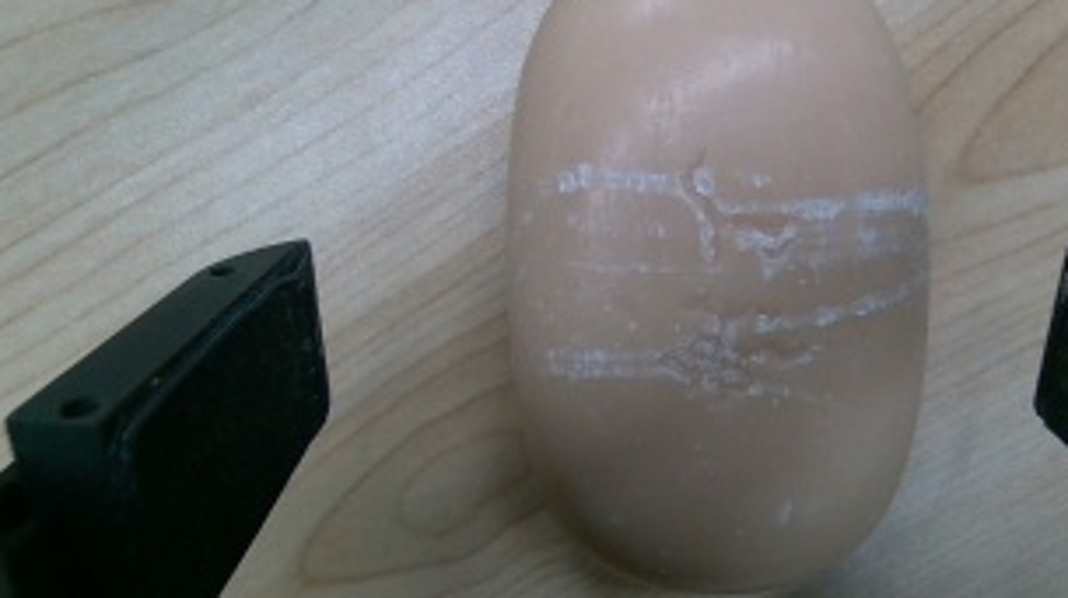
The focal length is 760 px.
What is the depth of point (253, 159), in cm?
12.2
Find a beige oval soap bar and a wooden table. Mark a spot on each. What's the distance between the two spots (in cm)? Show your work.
Beige oval soap bar: at (719, 260), depth ≈ 9.6 cm
Wooden table: at (124, 50), depth ≈ 12.1 cm
Offset across the image ≈ 9.8 cm
Depth offset = 12.1 - 9.6 = 2.5 cm
Total distance = √(offset across the image² + depth offset²) = √(9.8² + 2.5²) = 10.1 cm
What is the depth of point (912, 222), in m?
0.100
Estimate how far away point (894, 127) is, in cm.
9.9
